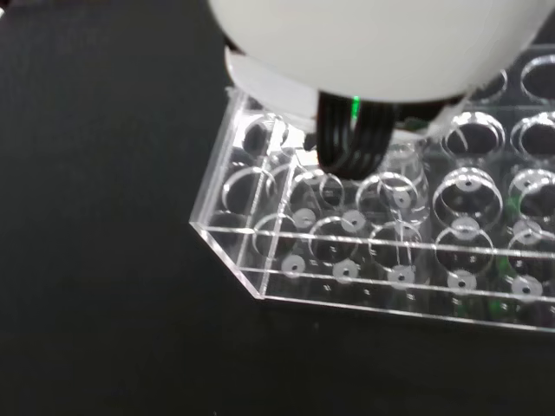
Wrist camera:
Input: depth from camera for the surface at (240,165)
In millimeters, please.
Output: approximately 207mm
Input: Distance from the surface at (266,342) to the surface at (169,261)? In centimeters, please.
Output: approximately 6.7cm
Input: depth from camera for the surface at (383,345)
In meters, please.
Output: approximately 0.214m
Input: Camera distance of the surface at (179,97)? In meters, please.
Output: approximately 0.317m
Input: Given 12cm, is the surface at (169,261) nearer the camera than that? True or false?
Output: false
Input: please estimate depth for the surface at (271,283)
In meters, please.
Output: approximately 0.239m
